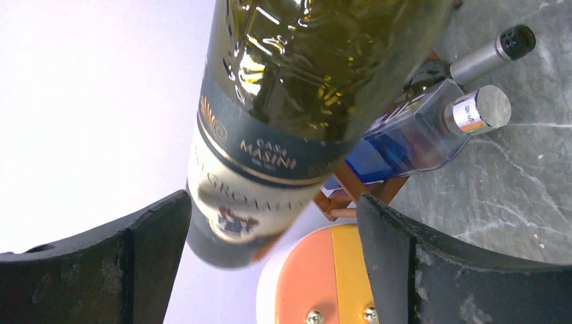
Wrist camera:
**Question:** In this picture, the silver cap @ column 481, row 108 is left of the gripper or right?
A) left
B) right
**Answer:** B

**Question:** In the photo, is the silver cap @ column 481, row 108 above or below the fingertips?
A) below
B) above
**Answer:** B

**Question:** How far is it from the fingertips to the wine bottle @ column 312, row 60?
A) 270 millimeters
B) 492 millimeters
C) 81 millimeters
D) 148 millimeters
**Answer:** C

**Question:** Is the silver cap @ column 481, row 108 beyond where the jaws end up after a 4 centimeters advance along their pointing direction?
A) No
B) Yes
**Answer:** B

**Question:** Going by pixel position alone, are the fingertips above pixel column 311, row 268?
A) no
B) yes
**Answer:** B

